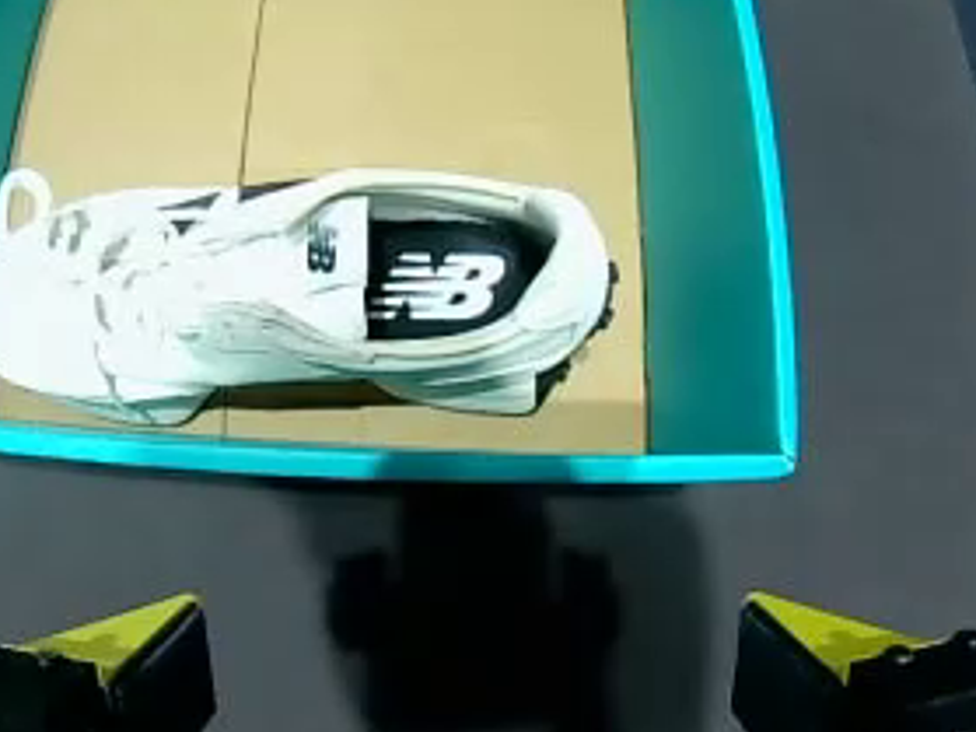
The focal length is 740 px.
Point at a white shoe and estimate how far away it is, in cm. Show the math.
Location: (285, 292)
Edges: (289, 184), (291, 384)
Apparent size = √((291 - 289)² + (384 - 184)²) = 200 px
True size ≈ 7.4 cm
Distance from the camera = focal length × true size / apparent size = 740 × 7.4 / 200 = 27.4 cm
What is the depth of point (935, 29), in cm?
43.9
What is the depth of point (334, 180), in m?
0.265
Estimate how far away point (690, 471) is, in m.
0.224
